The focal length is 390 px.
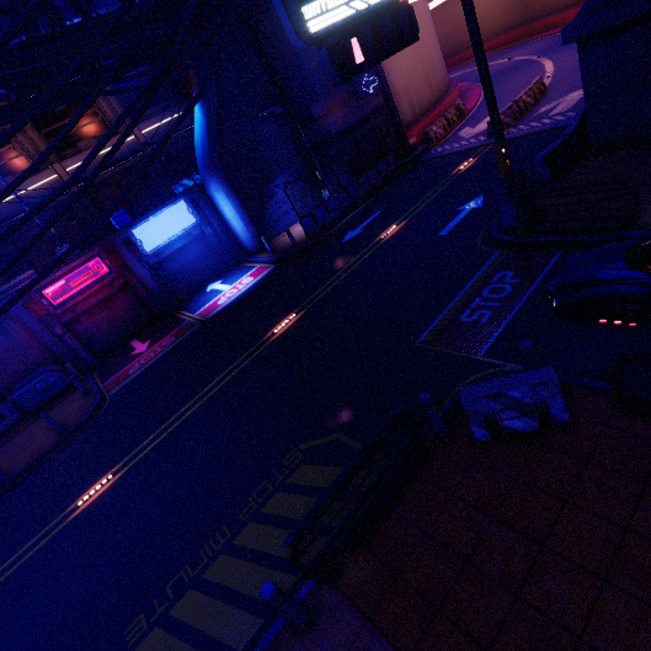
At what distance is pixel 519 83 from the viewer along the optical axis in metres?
28.2

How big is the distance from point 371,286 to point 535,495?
9.01 m

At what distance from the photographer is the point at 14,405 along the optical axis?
1822 centimetres

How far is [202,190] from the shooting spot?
23.0 meters

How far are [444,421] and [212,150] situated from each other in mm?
19475

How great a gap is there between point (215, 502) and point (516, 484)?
621cm

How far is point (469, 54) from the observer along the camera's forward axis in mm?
53705

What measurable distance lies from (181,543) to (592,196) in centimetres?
1371

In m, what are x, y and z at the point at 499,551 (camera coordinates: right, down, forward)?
(2.31, 3.01, 5.11)

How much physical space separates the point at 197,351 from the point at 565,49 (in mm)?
35809

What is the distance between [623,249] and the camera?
7.06 meters

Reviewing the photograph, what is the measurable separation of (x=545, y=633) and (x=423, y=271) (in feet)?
32.2

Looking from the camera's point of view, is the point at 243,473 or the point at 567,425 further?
the point at 243,473

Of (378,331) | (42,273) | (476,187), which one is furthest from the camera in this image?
(476,187)

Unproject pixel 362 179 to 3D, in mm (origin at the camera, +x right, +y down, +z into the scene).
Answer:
(2115, -8237, 22169)

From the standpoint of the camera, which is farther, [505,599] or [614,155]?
[614,155]

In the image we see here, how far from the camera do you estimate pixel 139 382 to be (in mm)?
16438

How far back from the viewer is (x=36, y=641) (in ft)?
26.3

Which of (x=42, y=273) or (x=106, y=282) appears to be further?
(x=106, y=282)

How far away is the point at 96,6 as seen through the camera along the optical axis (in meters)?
14.6

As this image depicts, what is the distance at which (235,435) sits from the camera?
10.4m

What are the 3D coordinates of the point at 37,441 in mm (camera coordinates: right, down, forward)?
(-11299, 4561, 15973)

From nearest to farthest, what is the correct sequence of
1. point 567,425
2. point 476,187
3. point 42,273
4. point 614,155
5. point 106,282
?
1. point 42,273
2. point 567,425
3. point 614,155
4. point 476,187
5. point 106,282
